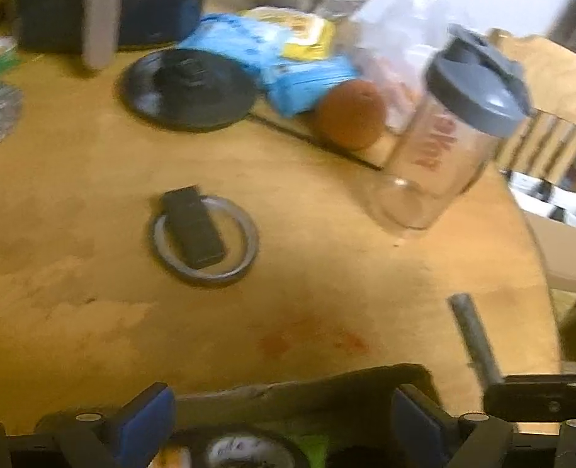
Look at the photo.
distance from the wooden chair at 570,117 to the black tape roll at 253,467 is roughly 79.4 centimetres
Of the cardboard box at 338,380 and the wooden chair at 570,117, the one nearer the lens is the cardboard box.
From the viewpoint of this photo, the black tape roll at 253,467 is 24.8 centimetres away.
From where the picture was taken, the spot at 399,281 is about 42.2 centimetres away.
